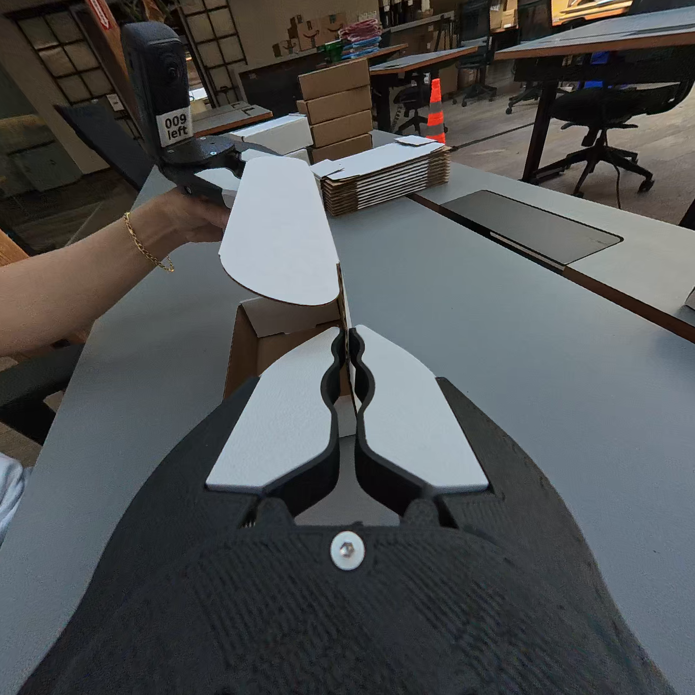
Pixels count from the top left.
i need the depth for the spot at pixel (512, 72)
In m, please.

4.86

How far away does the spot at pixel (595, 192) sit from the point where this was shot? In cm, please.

190

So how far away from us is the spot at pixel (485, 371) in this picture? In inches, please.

10

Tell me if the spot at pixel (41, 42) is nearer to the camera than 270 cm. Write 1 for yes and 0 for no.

0

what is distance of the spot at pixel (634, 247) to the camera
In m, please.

0.35

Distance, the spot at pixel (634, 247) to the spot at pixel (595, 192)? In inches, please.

86

